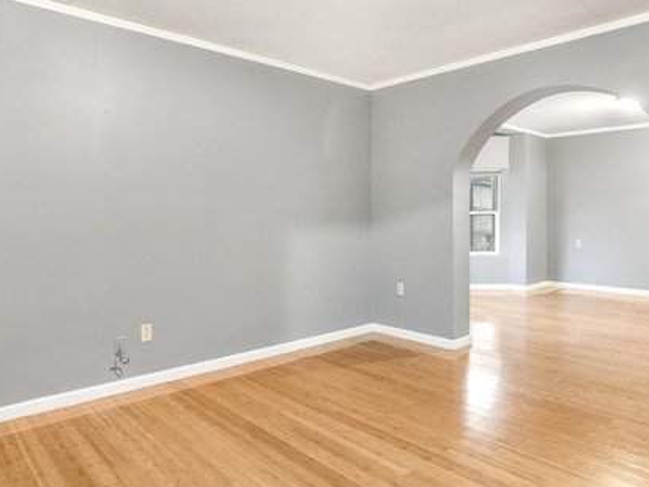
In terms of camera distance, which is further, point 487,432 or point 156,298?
point 156,298

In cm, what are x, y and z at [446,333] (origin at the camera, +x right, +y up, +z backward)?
(112, -81, -436)

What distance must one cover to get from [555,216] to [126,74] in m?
7.02

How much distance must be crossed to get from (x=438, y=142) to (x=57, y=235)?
3121mm

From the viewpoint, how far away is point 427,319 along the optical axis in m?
4.52

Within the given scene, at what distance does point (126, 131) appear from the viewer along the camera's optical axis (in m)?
3.34

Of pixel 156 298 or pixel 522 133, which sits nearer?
pixel 156 298

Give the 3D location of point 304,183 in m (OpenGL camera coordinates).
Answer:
(-0.17, 0.56, -4.39)

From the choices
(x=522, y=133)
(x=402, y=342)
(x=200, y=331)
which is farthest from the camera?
(x=522, y=133)

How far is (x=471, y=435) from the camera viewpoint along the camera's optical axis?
2.67m

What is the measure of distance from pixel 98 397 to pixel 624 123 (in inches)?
290

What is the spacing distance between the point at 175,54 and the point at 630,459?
3799 mm

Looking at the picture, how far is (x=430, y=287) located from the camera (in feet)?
14.6

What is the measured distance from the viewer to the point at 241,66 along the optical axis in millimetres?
3904

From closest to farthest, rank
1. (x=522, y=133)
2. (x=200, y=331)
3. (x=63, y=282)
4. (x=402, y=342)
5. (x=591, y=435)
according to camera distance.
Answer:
(x=591, y=435) → (x=63, y=282) → (x=200, y=331) → (x=402, y=342) → (x=522, y=133)

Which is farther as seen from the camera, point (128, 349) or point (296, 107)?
point (296, 107)

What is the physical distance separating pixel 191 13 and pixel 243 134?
3.38ft

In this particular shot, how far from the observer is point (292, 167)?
4.29 metres

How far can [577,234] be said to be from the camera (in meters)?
7.63

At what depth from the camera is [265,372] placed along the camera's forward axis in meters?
3.79

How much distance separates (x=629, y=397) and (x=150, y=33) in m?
4.14

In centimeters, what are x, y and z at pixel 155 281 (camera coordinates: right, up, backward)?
(-121, -26, -351)

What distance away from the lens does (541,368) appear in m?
3.80
